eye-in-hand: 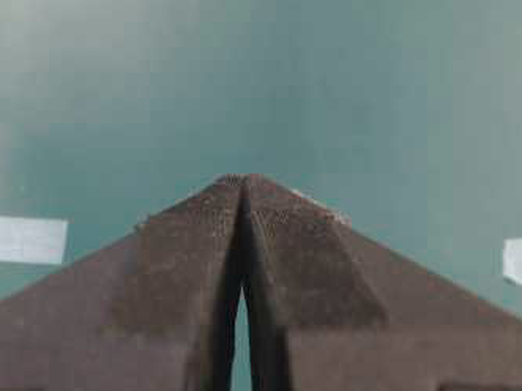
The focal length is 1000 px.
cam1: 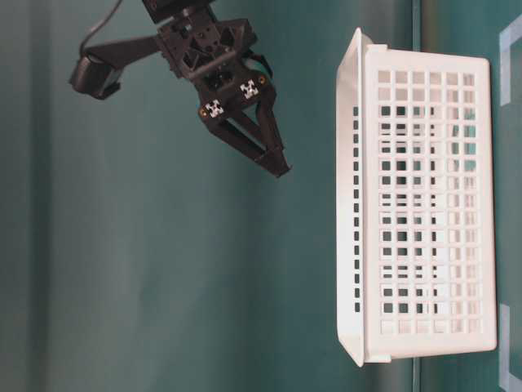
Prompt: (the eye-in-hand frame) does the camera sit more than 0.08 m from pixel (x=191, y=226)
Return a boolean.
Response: true

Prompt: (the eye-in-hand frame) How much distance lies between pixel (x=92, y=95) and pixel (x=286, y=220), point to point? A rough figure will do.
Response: about 0.25 m

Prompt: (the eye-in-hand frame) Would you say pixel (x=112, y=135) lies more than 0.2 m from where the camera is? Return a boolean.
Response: true

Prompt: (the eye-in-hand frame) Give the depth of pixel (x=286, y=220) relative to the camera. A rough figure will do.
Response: about 0.13 m

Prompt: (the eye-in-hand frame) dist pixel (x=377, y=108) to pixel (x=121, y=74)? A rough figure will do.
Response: about 0.10 m

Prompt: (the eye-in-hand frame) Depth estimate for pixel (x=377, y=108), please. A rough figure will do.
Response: about 0.37 m

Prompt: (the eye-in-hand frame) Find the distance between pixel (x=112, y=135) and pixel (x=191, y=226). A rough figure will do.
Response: about 0.24 m

